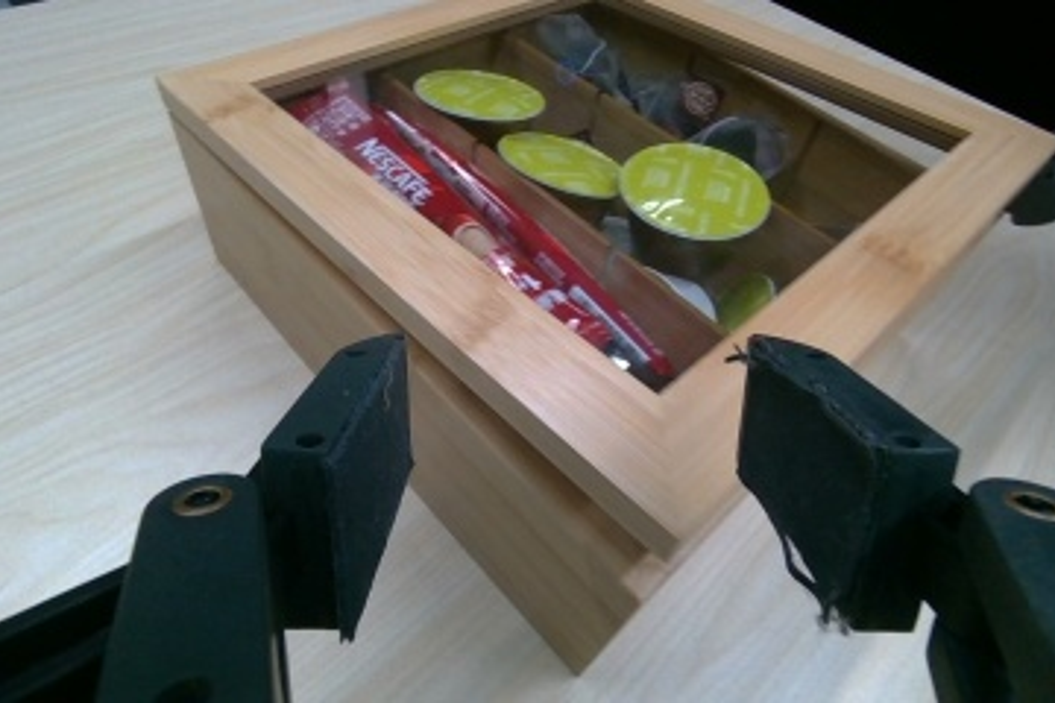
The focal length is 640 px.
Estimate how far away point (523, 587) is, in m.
0.19
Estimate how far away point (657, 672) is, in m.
0.20
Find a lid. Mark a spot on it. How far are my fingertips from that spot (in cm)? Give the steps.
Where the fingertips would meet: pixel (578, 393), depth ≈ 11.4 cm
Lid: pixel (696, 191), depth ≈ 22.3 cm
Forward = object depth - fingertip depth = 22.3 - 11.4 = 10.9 cm
Right of the fingertips ≈ 5.0 cm
Down from the fingertips ≈ -6.4 cm
Total distance = √(forward² + right² + down²) = √(10.9² + 5.0² + (-6.4)²) = 13.6 cm
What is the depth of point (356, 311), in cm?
18.7
